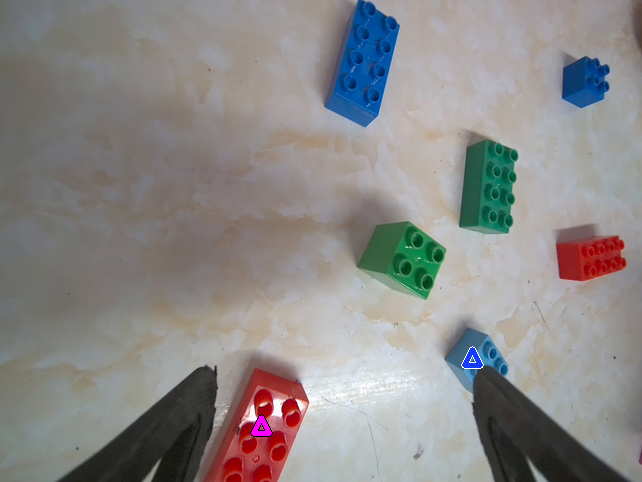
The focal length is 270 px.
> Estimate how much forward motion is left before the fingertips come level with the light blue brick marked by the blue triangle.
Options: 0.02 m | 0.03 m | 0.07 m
0.07 m
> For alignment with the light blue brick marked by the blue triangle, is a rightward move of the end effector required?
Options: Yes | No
Yes
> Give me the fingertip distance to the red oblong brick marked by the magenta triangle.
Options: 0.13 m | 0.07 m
0.07 m
